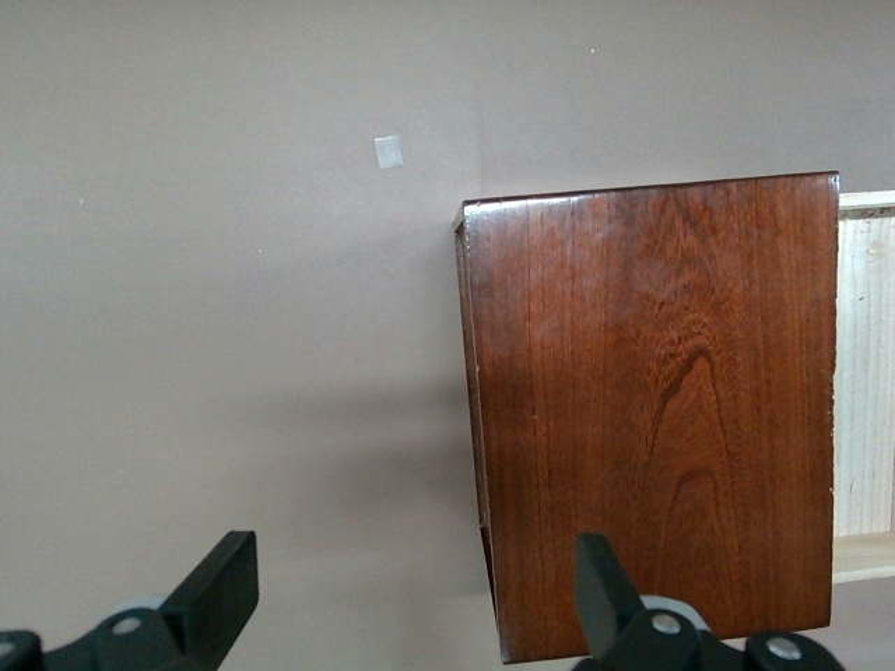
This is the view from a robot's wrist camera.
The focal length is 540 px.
Approach-axis distance from fingertips to the box at pixel (657,404), please.
A: 4.7 in
B: 8.5 in
C: 2.6 in
B
What lateral offset do the fingertips have to make up to be aligned with the box at pixel (657,404)?
A: left: 6.1 in
B: right: 6.1 in
B
